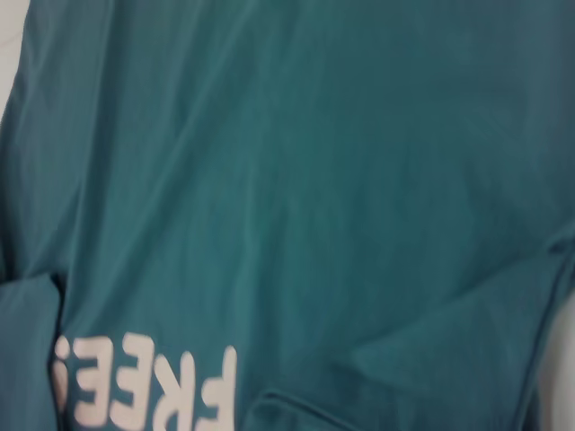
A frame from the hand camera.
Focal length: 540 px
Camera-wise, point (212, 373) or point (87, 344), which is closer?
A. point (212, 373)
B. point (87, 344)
A
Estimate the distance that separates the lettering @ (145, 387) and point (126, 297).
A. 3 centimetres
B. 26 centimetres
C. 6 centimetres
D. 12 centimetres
C
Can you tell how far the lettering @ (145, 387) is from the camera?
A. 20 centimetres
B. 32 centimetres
B
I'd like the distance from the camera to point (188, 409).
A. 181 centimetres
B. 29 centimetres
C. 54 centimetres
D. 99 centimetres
B
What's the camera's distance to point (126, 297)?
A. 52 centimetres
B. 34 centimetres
B
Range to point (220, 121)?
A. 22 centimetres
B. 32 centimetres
B
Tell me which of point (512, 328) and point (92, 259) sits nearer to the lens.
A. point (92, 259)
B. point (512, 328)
B
